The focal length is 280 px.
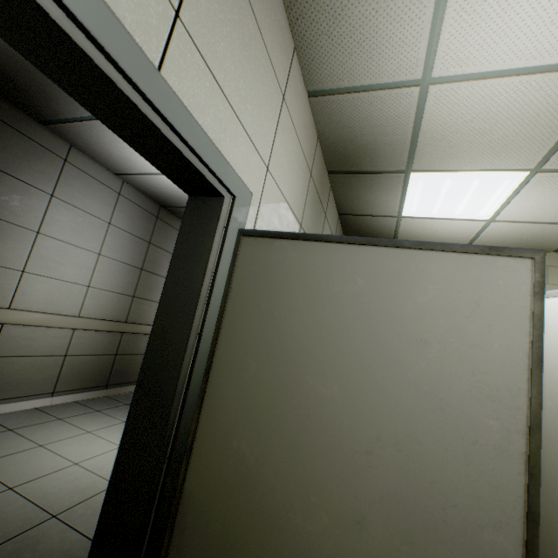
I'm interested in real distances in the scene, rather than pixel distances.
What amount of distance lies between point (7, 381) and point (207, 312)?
3.65 meters

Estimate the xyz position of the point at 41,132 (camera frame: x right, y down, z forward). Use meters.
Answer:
(-2.77, -1.71, 3.25)

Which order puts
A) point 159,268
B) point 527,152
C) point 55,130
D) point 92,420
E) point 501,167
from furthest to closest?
point 159,268 → point 92,420 → point 55,130 → point 501,167 → point 527,152

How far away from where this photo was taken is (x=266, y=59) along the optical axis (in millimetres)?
1451

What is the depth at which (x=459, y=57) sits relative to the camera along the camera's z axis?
165 centimetres

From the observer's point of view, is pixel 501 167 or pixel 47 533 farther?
pixel 501 167

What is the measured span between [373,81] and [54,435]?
439 cm

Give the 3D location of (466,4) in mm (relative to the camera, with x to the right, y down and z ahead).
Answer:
(943, -1376, 1400)

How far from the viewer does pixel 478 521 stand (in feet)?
2.78

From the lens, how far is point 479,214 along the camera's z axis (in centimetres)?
323

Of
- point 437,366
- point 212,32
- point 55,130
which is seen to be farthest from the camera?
point 55,130

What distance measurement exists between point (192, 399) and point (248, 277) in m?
0.57

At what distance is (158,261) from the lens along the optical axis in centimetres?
516

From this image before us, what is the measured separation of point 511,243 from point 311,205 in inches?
121

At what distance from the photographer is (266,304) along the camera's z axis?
4.04 ft

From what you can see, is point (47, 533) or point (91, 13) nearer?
point (91, 13)

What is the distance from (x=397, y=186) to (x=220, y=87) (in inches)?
95.8

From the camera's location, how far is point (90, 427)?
3.29 m

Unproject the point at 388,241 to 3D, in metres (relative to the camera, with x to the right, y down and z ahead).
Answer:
(0.44, -0.15, 1.12)

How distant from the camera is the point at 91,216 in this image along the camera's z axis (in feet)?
12.8

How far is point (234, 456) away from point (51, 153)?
160 inches

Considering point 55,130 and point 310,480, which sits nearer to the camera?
point 310,480

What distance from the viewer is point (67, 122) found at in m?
3.09
